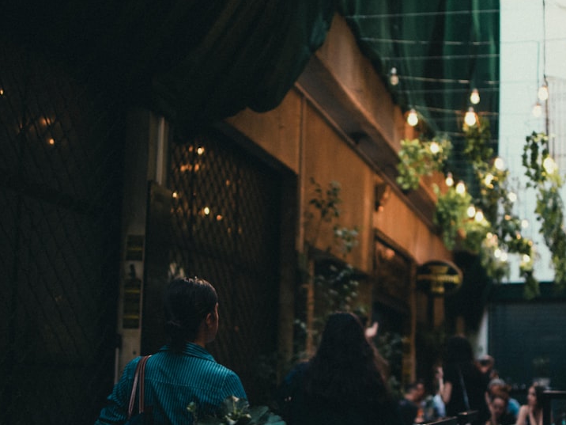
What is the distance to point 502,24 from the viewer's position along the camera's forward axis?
9887mm

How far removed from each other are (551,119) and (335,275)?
9610mm

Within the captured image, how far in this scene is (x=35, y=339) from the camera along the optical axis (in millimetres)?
5529

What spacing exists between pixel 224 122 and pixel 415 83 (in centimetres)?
489

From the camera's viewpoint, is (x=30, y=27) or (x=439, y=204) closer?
(x=30, y=27)

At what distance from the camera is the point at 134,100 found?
647cm

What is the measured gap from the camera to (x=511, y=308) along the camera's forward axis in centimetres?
2600

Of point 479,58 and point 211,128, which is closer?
point 211,128

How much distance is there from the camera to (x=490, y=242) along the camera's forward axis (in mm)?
17334

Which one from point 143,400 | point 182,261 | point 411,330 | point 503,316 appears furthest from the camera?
point 503,316

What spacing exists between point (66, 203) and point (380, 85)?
794 centimetres

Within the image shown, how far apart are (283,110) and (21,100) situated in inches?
184

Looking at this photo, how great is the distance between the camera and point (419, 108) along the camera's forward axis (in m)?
13.5

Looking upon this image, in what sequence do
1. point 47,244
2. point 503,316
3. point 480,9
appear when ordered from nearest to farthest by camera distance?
point 47,244, point 480,9, point 503,316

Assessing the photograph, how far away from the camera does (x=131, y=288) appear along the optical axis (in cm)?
644

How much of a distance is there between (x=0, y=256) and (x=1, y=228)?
0.16m

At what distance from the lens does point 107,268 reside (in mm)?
6504

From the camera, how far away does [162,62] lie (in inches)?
239

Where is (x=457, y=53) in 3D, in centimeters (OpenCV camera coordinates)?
(205, -187, 1079)

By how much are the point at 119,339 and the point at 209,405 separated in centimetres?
315

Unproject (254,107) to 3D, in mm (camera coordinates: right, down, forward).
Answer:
(-227, -853, 7509)

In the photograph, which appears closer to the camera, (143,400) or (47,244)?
(143,400)

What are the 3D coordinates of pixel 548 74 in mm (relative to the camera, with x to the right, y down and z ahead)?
(3627, -1883, 12479)
